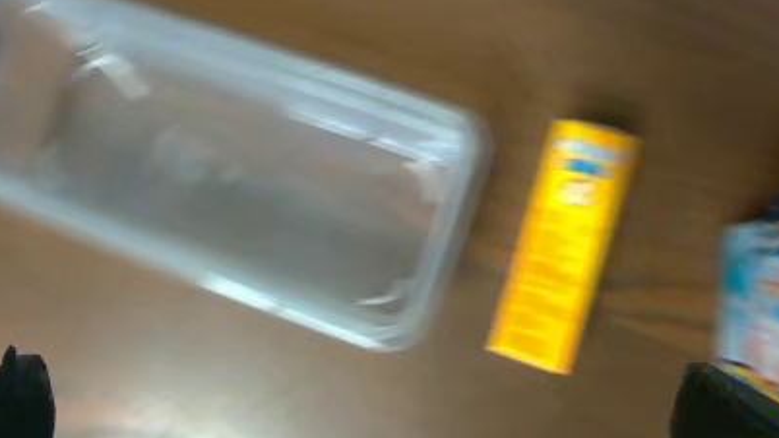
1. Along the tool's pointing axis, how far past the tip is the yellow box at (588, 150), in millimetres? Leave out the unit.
268
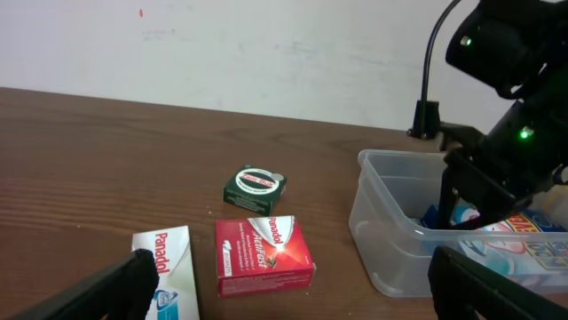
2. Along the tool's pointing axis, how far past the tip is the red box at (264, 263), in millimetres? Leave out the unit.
123
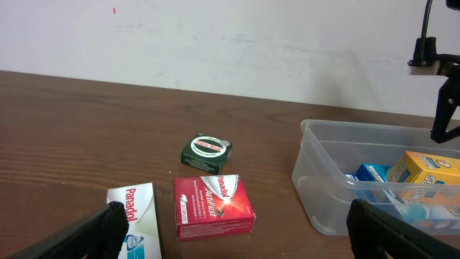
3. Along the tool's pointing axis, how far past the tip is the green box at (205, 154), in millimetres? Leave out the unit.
233
